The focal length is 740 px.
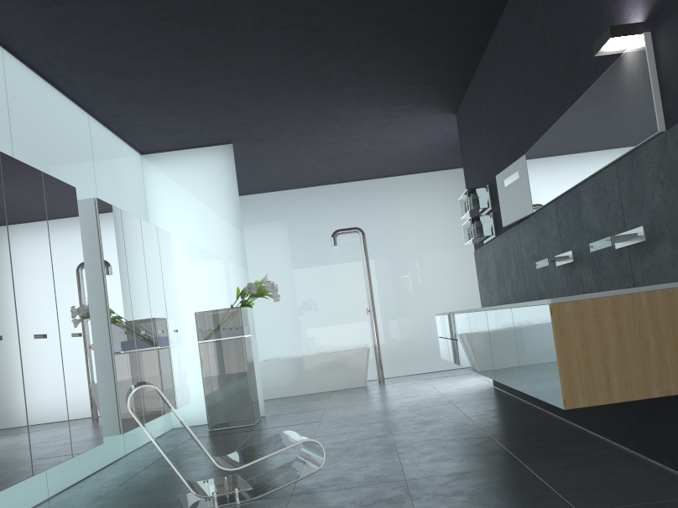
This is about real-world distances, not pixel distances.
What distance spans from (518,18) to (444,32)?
3.25 ft

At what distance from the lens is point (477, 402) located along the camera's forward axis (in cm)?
849

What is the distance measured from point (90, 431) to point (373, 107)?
5373 mm

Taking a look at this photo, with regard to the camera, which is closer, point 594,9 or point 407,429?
point 594,9

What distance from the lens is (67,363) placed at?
230 inches

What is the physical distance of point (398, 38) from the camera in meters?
7.31

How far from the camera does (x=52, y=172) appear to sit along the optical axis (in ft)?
23.5

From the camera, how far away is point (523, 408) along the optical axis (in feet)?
24.7

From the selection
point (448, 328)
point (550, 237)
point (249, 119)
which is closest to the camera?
point (550, 237)

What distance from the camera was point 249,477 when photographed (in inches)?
229

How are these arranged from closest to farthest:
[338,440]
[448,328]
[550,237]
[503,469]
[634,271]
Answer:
[634,271] < [503,469] < [550,237] < [338,440] < [448,328]

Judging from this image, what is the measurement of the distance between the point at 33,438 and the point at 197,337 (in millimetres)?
4304

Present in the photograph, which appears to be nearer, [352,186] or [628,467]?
[628,467]

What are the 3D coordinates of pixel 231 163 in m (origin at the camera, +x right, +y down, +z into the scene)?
(-1.48, -1.25, 10.37)

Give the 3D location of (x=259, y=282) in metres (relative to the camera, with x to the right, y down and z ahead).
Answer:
(-1.03, 0.38, 9.77)

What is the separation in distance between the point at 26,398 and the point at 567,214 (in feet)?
13.4

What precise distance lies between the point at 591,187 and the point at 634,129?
92 cm

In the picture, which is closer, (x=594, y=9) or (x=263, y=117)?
(x=594, y=9)

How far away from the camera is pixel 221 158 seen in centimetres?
1037

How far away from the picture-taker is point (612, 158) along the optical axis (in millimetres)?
4489

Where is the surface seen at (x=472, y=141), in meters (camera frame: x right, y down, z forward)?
(1.68, -1.41, 9.29)

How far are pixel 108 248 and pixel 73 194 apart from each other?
33.9 inches

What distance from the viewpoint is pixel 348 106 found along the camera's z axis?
9.37 m
